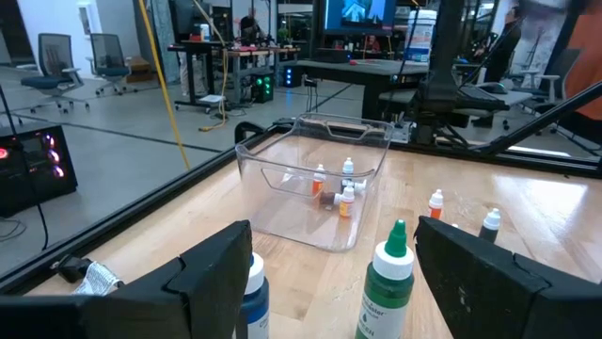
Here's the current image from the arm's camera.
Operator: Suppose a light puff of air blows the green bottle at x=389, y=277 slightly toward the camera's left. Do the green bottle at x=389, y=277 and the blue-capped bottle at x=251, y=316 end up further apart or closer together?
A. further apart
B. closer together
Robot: B
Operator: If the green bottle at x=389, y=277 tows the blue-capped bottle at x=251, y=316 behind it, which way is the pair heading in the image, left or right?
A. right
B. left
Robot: A
